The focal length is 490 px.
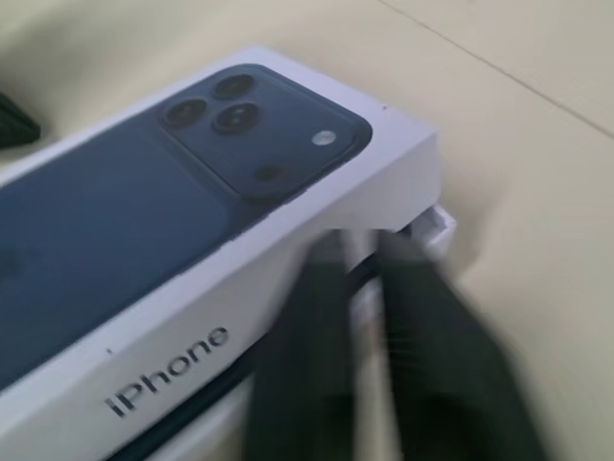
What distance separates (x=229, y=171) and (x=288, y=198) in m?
0.02

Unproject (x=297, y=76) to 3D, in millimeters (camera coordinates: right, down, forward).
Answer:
(-3, -49, 154)

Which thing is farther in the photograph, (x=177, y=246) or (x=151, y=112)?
(x=151, y=112)

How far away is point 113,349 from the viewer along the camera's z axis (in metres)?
0.10

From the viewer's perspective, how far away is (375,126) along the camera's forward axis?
0.13m

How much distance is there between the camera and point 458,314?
0.07 meters

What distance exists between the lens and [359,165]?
0.12 metres

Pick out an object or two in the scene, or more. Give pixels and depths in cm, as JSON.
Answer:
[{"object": "white box", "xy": [434, 229], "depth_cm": 13.7}]

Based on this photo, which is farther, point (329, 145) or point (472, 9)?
point (472, 9)

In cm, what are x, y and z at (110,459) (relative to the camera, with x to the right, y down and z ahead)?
(-4.2, 4.9, 10.6)

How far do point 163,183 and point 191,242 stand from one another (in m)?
0.03

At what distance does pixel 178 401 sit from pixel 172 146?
71 millimetres

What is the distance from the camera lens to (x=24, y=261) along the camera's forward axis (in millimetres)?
118

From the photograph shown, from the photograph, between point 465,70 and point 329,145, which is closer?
point 329,145

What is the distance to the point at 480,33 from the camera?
0.22m

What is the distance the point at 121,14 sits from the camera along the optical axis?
0.26 meters

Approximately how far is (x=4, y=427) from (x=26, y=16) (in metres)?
0.25

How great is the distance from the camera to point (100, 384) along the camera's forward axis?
0.320ft
